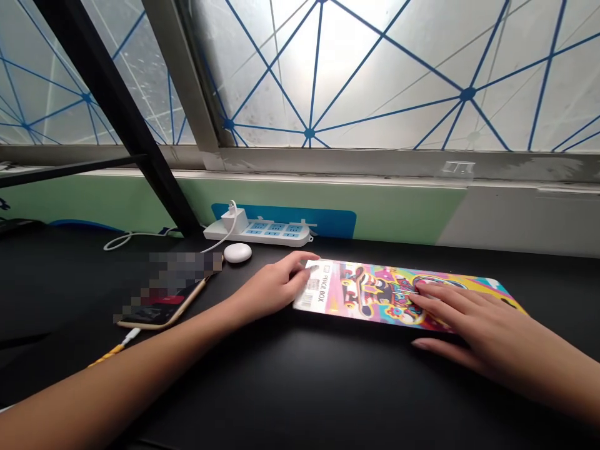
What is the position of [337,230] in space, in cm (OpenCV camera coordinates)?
(9.1, 1.8, 46.3)

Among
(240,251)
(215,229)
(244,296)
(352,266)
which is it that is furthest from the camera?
(215,229)

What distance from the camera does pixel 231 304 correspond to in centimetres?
22.9

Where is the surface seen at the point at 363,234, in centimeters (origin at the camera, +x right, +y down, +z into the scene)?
(15.0, 2.8, 45.5)

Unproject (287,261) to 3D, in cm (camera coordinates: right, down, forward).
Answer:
(-1.7, 6.7, 27.3)

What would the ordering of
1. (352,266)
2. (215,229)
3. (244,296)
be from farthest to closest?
(215,229) > (352,266) > (244,296)

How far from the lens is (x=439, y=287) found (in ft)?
0.787

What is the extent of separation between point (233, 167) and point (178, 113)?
19.8 centimetres

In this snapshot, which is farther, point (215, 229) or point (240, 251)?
point (215, 229)

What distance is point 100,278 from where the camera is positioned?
43.46 inches

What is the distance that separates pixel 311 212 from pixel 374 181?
15.7 cm

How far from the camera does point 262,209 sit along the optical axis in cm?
47.2

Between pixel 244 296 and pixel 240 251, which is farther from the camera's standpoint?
pixel 240 251

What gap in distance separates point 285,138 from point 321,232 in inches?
11.17

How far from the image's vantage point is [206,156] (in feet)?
1.499

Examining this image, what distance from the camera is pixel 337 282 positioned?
0.291 meters

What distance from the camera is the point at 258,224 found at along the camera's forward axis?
1.571 feet

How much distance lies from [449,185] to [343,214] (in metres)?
0.208

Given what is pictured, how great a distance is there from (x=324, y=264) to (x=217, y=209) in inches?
12.77

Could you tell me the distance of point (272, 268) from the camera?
0.856ft

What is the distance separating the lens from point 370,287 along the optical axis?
279mm

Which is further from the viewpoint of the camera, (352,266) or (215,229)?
(215,229)

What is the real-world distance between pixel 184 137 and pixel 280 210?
1.128ft
